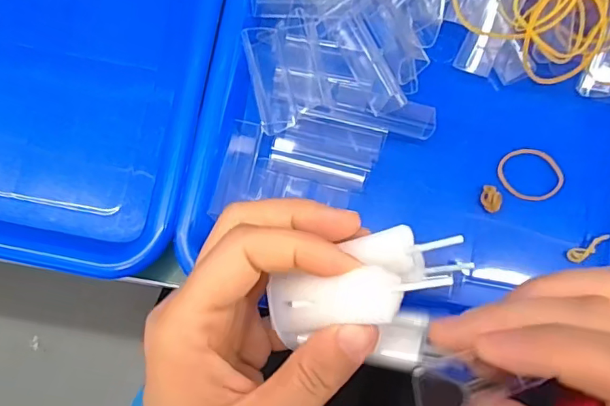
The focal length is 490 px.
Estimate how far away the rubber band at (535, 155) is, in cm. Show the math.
Endpoints: (496, 174), (564, 175)
Actual size ≈ 3.8 cm
Size in pixels = √((564 − 496)² + (175 − 174)²) = 68 px
Depth = focal length × actual size / size in pixels = 490 × 3.8 / 68 = 27.4 cm
